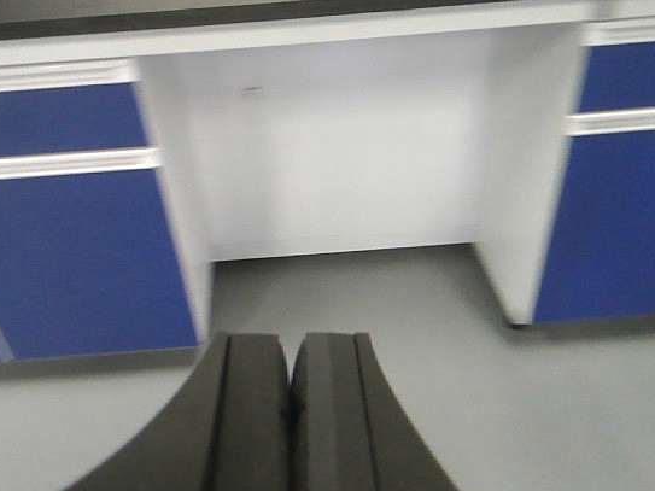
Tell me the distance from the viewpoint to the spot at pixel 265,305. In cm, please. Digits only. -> 138.8
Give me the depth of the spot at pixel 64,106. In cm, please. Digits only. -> 81.6
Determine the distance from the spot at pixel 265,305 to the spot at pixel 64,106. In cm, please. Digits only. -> 70.0
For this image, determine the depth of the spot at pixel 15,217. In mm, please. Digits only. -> 918
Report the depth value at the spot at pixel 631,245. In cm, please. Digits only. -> 106.5
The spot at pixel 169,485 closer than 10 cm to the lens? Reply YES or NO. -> YES
